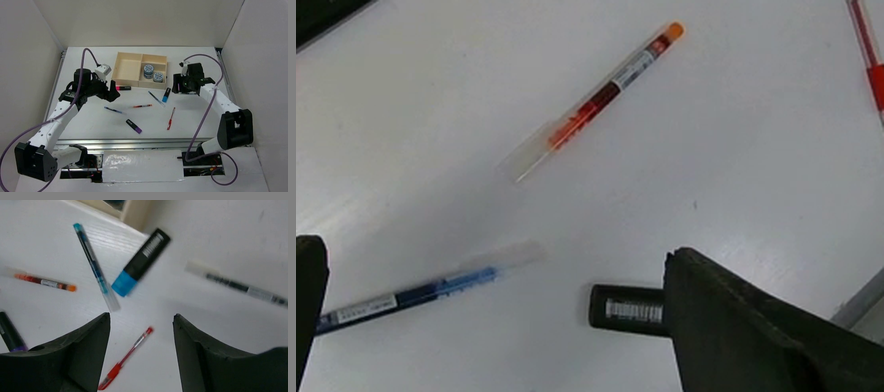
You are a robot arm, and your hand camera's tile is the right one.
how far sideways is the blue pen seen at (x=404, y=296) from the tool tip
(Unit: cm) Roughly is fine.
left by 5 centimeters

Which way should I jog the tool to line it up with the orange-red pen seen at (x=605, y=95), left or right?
right

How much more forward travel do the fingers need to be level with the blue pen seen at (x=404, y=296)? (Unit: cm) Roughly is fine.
roughly 8 centimeters

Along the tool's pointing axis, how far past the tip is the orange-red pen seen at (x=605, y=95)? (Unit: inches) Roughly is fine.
roughly 7 inches

